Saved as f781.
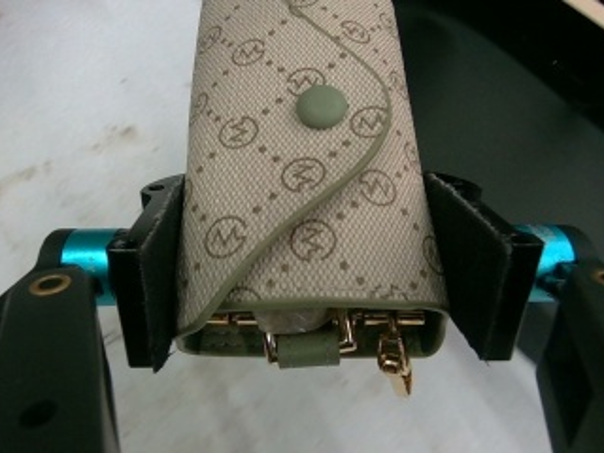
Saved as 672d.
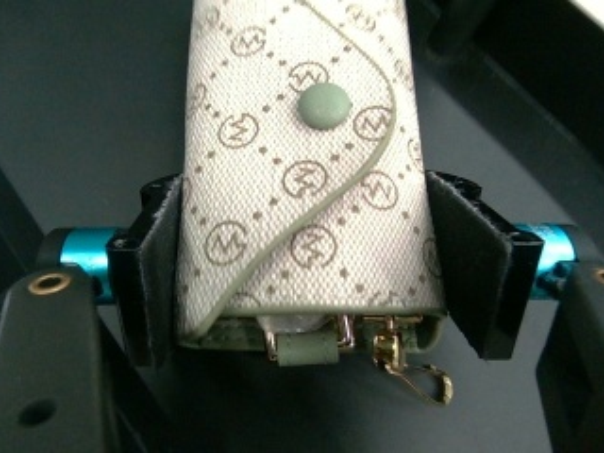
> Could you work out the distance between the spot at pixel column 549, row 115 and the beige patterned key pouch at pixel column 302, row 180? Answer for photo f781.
The distance is about 8.5 in.
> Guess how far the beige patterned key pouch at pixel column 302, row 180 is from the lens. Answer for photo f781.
Close to 3.2 in.
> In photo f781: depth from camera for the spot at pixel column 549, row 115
The depth is 9.4 in.
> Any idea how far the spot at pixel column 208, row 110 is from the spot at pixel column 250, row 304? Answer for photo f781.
Approximately 1.8 in.
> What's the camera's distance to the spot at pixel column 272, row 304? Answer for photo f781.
I'd say 2.9 in.
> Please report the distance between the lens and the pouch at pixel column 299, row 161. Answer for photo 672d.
Somewhere near 3.3 in.
